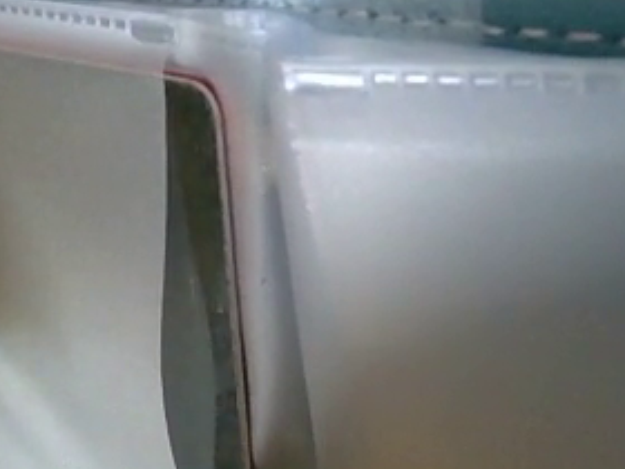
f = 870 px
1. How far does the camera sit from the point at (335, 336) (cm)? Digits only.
7.5
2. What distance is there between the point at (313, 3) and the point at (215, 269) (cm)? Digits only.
2.7
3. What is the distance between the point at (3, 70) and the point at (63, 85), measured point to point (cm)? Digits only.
1.3
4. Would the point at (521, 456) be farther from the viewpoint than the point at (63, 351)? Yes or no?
No
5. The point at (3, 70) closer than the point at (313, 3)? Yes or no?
No
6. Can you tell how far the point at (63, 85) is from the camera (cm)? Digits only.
9.1
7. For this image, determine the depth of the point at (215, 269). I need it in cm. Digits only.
8.3
